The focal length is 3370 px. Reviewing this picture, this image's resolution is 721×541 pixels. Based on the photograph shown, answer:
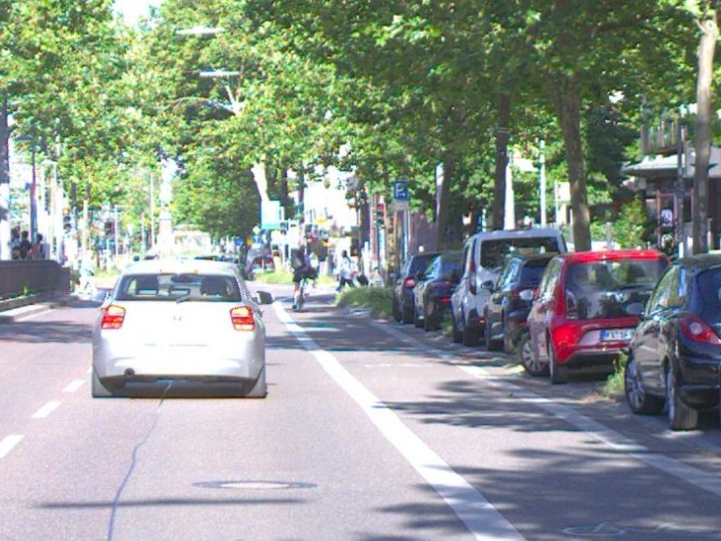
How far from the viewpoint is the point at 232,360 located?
109 ft

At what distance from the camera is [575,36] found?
4622 centimetres

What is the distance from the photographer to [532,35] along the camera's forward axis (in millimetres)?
46444

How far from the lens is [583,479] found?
22.0 meters

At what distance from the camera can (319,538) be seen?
1734cm

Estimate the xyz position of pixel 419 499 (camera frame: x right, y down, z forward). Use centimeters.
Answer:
(35, 133, 1981)

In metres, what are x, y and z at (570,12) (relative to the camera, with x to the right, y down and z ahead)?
(2.42, -2.98, 39.16)

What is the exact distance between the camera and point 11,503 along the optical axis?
1955cm

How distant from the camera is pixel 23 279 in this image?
77.9m

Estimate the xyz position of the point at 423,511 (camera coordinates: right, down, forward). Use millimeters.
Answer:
(357, 1359, 19098)

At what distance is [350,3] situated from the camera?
142ft

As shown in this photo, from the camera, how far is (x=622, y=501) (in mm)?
19885
